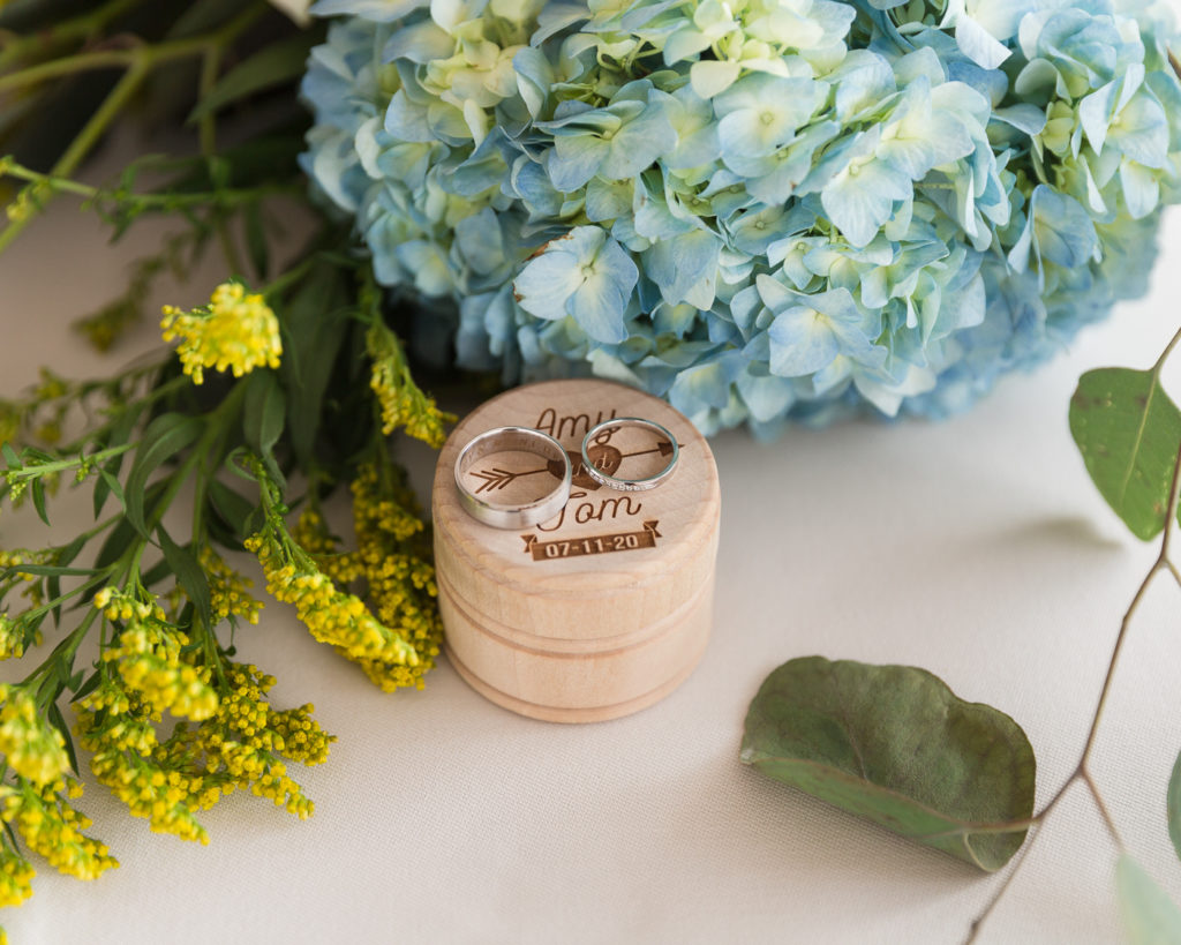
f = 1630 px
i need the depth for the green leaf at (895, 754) 27.6 centimeters
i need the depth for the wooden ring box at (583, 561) 27.5 centimeters
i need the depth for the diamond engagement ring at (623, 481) 28.7 centimeters
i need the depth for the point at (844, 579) 31.8 centimeters
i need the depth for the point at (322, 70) 30.8 centimeters
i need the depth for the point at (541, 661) 28.1 centimeters
